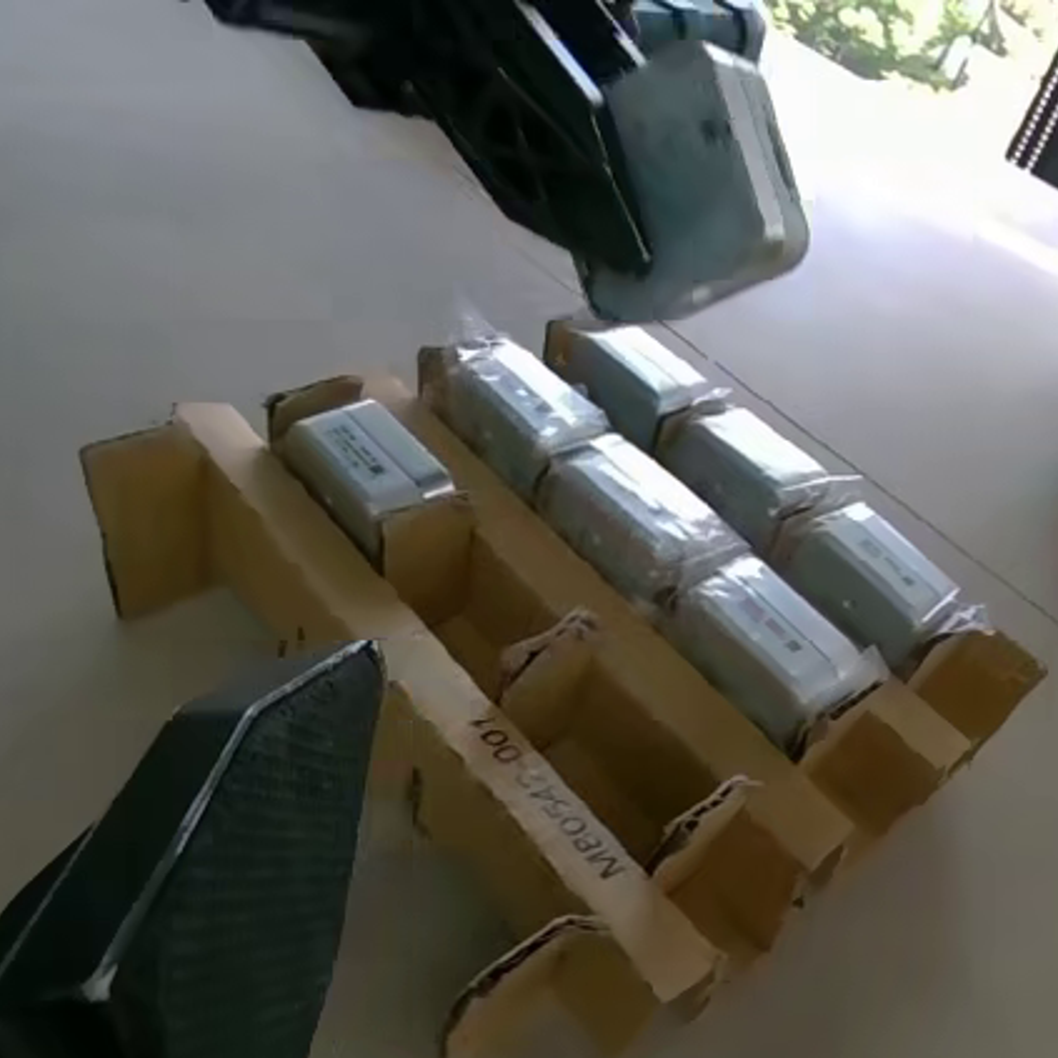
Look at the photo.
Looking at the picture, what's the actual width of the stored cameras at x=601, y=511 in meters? 0.032
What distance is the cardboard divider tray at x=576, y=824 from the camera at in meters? 0.196
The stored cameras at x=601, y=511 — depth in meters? 0.249
